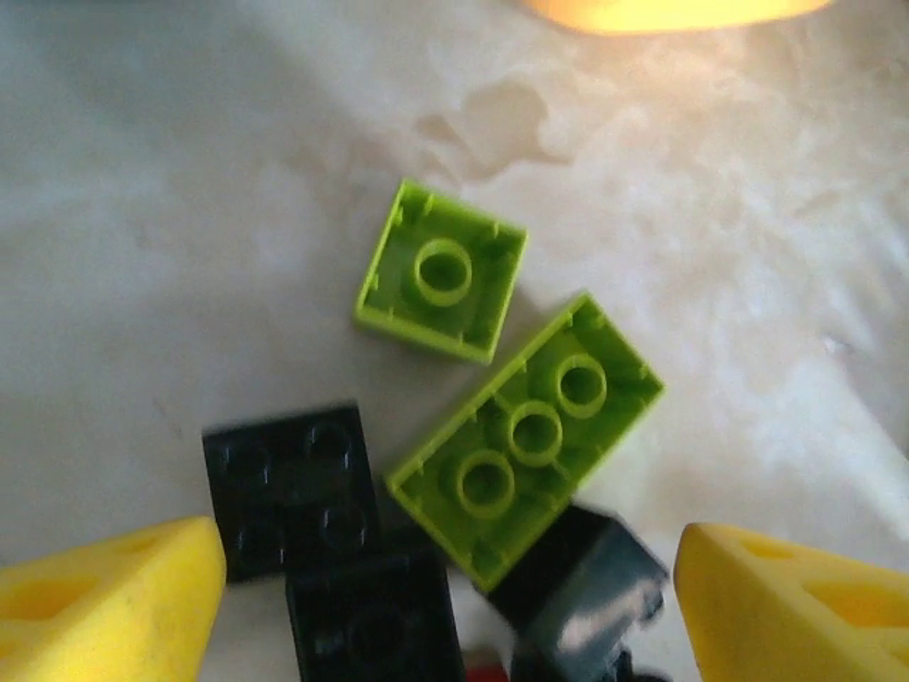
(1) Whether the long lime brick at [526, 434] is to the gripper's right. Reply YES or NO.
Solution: YES.
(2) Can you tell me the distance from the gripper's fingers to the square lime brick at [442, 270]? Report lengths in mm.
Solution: 61
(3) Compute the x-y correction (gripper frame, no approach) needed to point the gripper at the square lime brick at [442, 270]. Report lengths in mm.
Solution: left by 2, up by 31
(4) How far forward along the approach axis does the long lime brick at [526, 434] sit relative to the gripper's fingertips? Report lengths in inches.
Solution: 1.5
